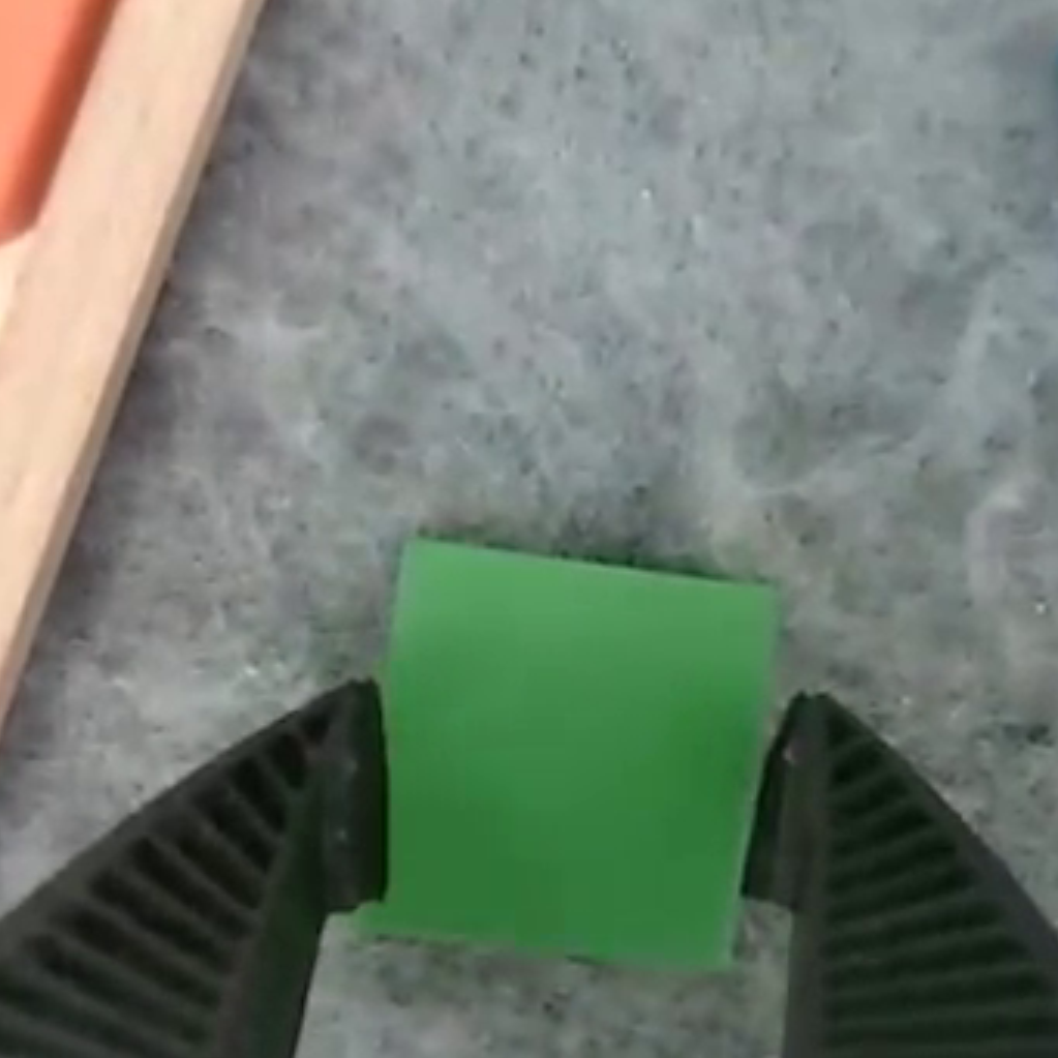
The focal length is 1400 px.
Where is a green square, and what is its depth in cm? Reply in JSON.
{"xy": [572, 702], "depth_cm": 12.9}
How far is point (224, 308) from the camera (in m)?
0.138
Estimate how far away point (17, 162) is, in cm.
12.7
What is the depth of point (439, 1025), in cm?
13.8
